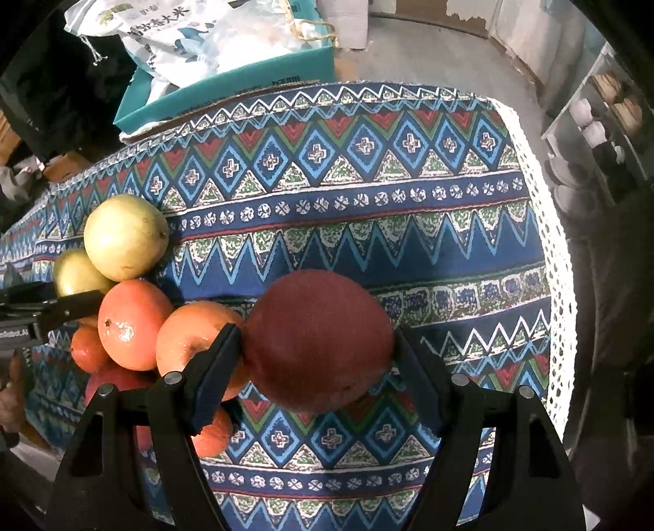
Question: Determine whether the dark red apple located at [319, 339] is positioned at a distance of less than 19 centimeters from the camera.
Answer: yes

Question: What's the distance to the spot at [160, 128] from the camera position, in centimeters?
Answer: The camera is 29.3 centimeters from the spot at [160, 128].

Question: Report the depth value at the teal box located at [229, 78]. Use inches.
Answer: 9.8 inches, roughly.

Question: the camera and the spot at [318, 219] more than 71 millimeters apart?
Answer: yes

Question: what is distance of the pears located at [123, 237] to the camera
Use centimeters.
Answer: Roughly 13.5 centimeters from the viewpoint.

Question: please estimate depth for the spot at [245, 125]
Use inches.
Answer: Estimated at 7.1 inches.

